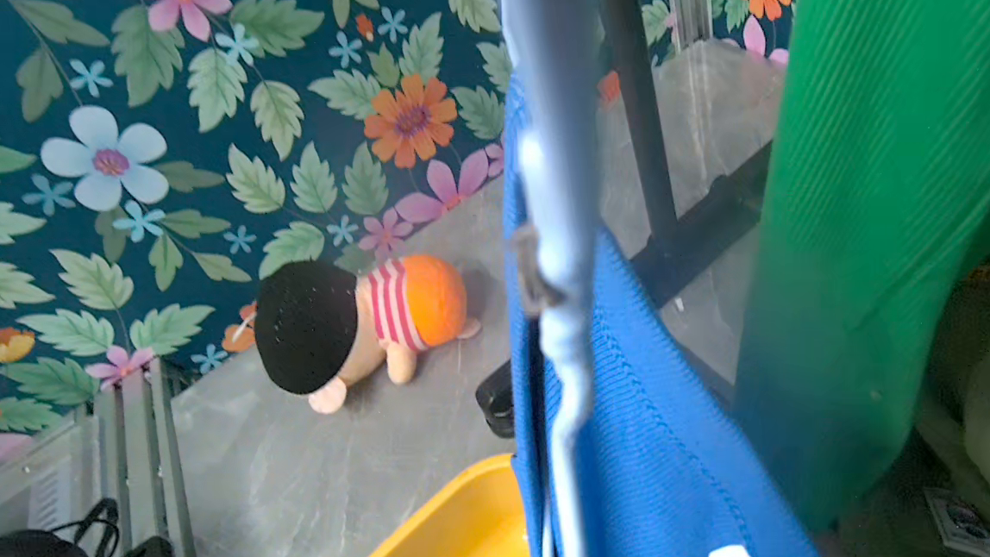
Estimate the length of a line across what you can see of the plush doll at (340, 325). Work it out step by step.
Actual size ≈ 17.3 cm
Edge pixels: (261, 358), (461, 276)
Size in the image = √((461 - 261)² + (358 - 276)²) = 216 px
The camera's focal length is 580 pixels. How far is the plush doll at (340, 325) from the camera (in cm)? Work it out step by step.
Distance from the camera = focal length · actual size / size in the image = 580 · 17.3 / 216 = 46.5 cm
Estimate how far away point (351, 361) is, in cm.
49.0
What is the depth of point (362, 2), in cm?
56.3
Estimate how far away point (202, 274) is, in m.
0.62
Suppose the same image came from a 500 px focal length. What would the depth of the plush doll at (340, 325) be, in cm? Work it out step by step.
Distance from the camera = focal length · actual size / size in the image = 500 · 17.3 / 216 = 40.0 cm
